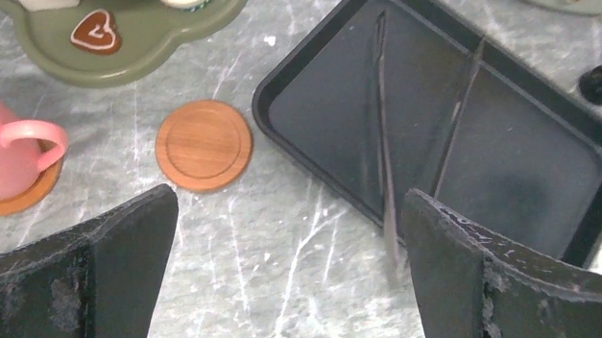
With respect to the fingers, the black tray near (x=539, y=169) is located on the right.
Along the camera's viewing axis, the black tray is 42.4cm out.
